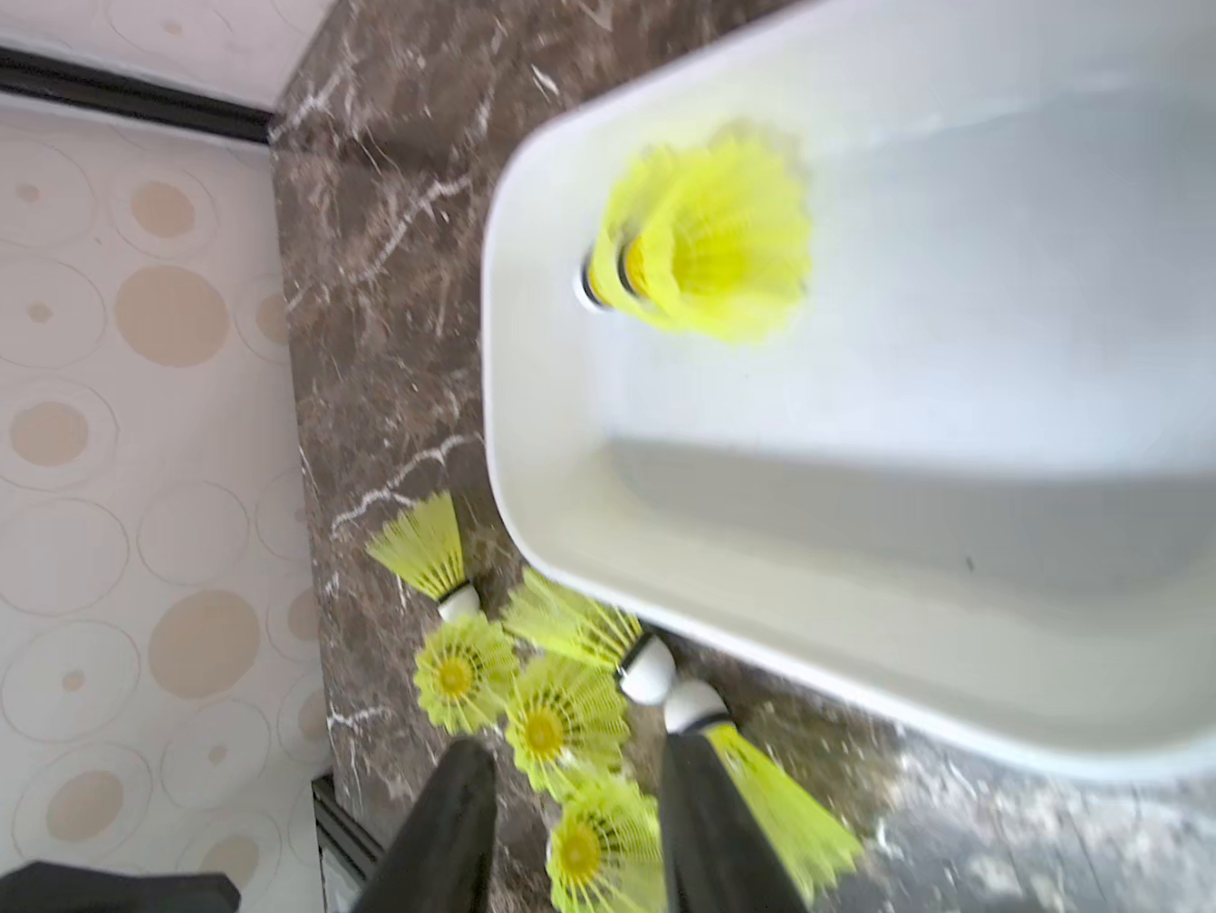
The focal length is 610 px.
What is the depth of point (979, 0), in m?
0.133
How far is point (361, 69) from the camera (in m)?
0.496
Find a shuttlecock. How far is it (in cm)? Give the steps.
Position in the image: (564, 708)
Opposite edges: (508, 715), (623, 743)
Span in the image = sqrt((623 - 508)^2 + (743 - 715)^2) = 118 px
Actual span ≈ 6.4 cm
Depth = focal length * actual span / span in the image = 610 * 6.4 / 118 = 33.1 cm
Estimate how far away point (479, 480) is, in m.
0.403
